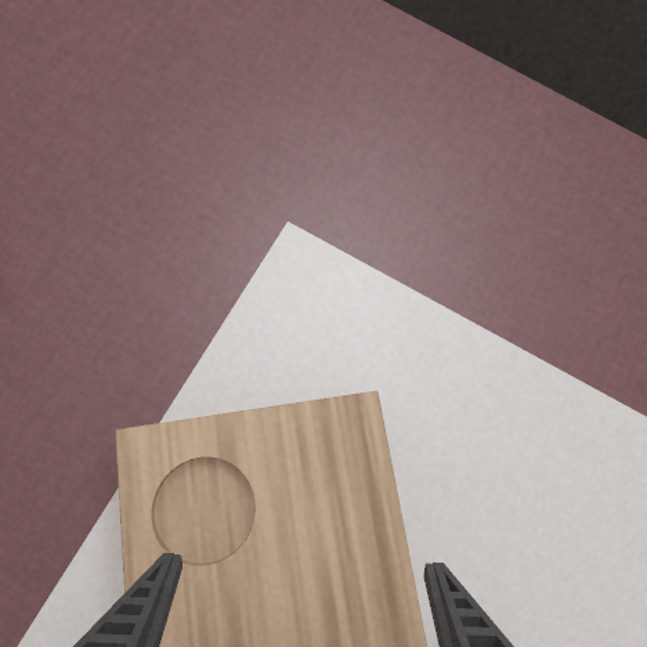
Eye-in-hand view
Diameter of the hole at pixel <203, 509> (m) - 0.038 metres
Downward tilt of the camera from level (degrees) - 73°
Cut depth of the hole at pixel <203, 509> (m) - 0.005 metres
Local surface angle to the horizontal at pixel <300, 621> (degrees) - 0°
